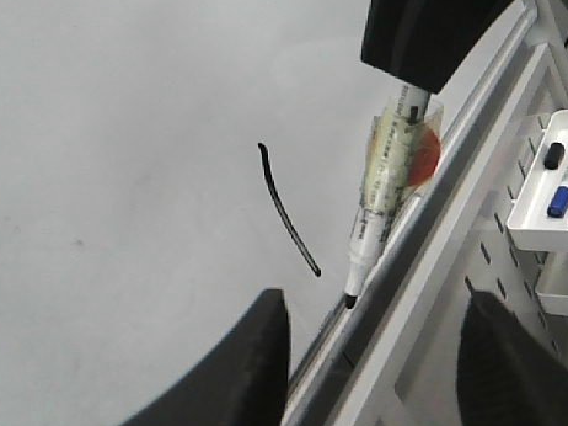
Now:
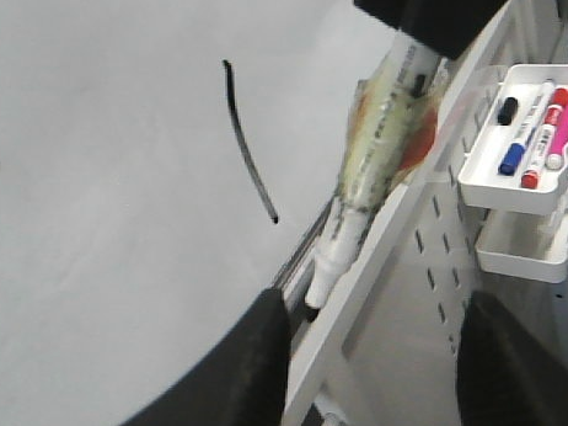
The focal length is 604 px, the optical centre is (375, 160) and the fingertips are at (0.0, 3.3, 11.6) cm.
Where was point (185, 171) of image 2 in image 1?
[232, 238]
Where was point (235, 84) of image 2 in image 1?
[270, 162]
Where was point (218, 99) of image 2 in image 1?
[257, 175]
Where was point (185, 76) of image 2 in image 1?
[227, 160]
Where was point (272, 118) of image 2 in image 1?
[307, 187]
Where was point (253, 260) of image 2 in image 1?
[301, 310]
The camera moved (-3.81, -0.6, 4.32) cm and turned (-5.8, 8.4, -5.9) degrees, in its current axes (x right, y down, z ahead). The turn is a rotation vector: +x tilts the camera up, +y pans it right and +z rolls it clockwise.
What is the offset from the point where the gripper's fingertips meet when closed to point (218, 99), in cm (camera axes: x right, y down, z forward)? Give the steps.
Match in image 1: (257, 175)
Lens distortion: small
Without the rotation = (257, 175) rotated by (5.8, -8.4, 5.9) degrees = (163, 96)
Parallax in x = 163 - 218 = -55 px
Pixels from centre = 163 - 375 = -212 px
Depth = (focal length * move right - pixels from centre * move ahead) / parallax = (604 * (-3.81) - (-212) * 4.32) / (-55) = (-2301.24 - (-915.84)) / (-55) = -1385.4 / (-55) = 25.2 cm
Right of the camera = (x - centre x) * depth / focal length = (218 - 375) * 25.2 / 604 = -6.6 cm
Down from the camera = (y - centre y) * depth / focal length = (99 - 160) * 25.2 / 604 = -2.5 cm
Offset = (right, down, depth) - fingertips = (-6.6, -2.5, 25.2) - (0.0, 3.3, 11.6) = (-6.6, -5.8, 13.6) cm
Between the fingers? no
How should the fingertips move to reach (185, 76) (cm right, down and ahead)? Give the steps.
Match in image 1: (227, 160)
Lens distortion: small
Without the rotation = (227, 160) rotated by (5.8, -8.4, 5.9) degrees = (132, 76)
Parallax in x = 132 - 185 = -53 px
Pixels from centre = 132 - 375 = -243 px
Depth = (focal length * move right - pixels from centre * move ahead) / parallax = (604 * (-3.81) - (-243) * 4.32) / (-53) = (-2301.24 - (-1049.76)) / (-53) = -1251.48 / (-53) = 23.6 cm
Right of the camera = (x - centre x) * depth / focal length = (185 - 375) * 23.6 / 604 = -7.4 cm
Down from the camera = (y - centre y) * depth / focal length = (76 - 160) * 23.6 / 604 = -3.3 cm
Offset = (right, down, depth) - fingertips = (-7.4, -3.3, 23.6) - (0.0, 3.3, 11.6) = (-7.4, -6.6, 12.0) cm
Between the fingers? no
